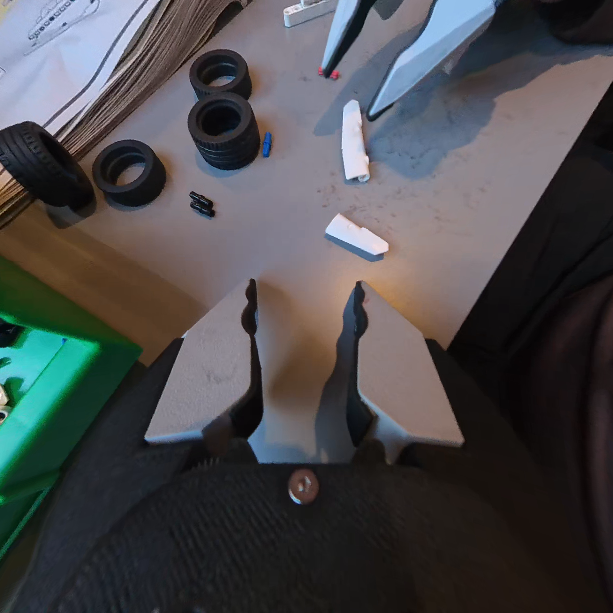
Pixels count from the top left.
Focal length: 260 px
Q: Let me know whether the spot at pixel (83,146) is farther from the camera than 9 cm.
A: yes
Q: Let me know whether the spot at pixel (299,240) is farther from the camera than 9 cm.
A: yes
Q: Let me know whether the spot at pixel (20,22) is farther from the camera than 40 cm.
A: no
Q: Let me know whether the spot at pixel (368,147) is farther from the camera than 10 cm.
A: yes
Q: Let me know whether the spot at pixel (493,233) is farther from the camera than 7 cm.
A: yes
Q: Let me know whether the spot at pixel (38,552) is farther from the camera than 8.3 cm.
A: yes
